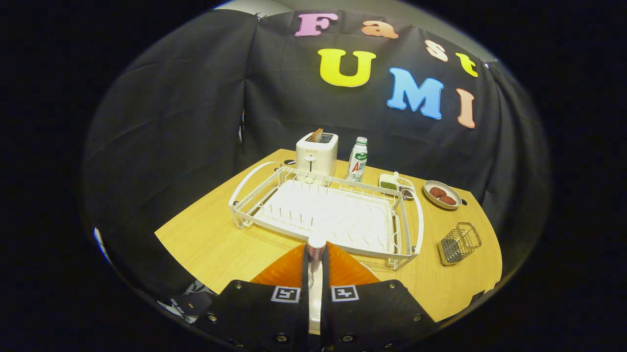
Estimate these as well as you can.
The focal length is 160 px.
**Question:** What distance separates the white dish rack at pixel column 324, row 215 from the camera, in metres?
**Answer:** ~0.404 m

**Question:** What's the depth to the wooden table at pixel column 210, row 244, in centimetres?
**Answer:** ~27.8 cm

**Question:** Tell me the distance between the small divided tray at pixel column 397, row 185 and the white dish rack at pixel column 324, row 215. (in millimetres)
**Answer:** ~343 mm

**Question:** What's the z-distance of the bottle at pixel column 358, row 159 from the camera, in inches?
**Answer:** ~19.9 in

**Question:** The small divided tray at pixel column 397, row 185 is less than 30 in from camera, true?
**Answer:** yes

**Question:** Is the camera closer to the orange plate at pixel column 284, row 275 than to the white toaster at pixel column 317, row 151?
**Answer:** yes

